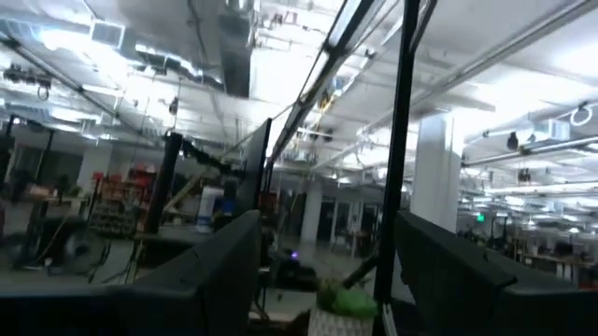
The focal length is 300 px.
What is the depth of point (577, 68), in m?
3.097
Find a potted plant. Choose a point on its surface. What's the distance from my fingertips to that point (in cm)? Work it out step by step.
Where the fingertips would meet: at (329, 224), depth ~ 11.0 cm
Potted plant: at (346, 311), depth ~ 61.0 cm
Forward = object depth - fingertip depth = 61.0 - 11.0 = 50.0 cm
Right of the fingertips ~ 8.0 cm
Down from the fingertips ~ 26.5 cm
Total distance = sqrt(forward**2 + right**2 + down**2) = sqrt(50.0**2 + 8.0**2 + 26.5**2) = 57.2 cm
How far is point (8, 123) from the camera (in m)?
4.179
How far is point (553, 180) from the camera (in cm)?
505.6
